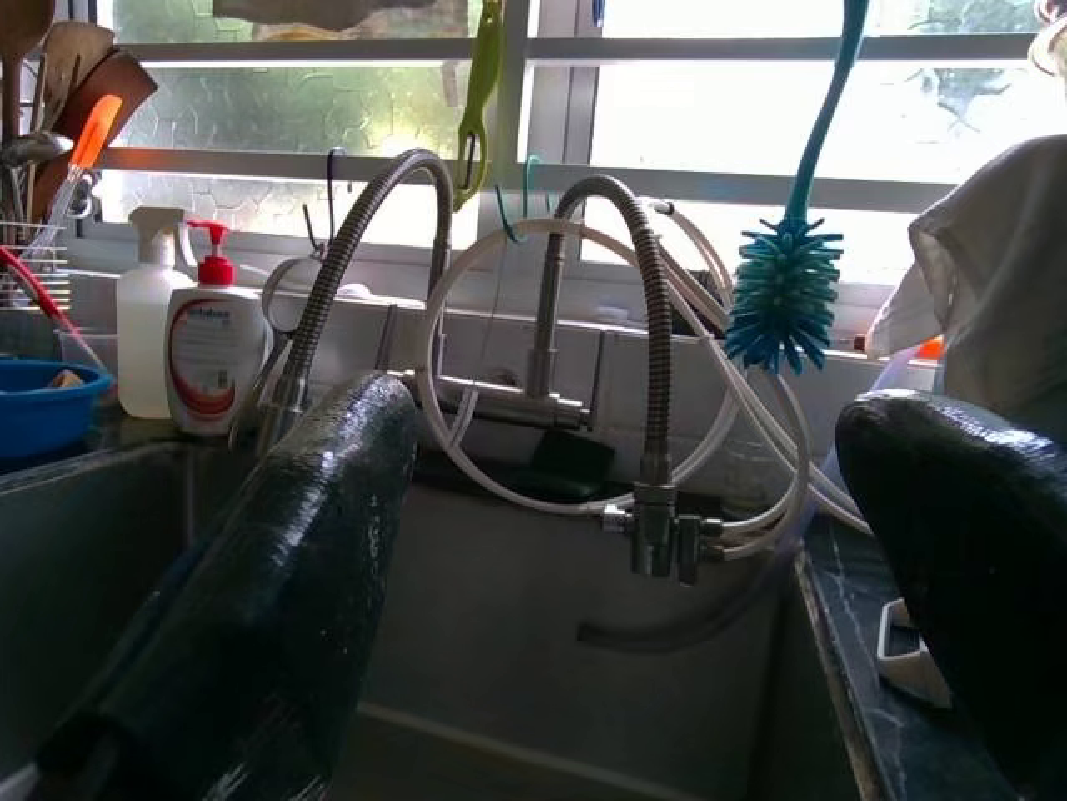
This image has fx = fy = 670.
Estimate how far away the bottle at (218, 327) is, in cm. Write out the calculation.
Physical size ≈ 19.2 cm
Edges: (218, 224), (218, 434)
Size in pixels = 434 − 224 = 210 px
Distance from the camera = focal length × physical size ÷ size in pixels = 670 × 19.2 ÷ 210 = 61.3 cm
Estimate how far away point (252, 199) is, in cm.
68.3
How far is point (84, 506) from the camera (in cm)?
51.7
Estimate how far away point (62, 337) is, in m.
0.66
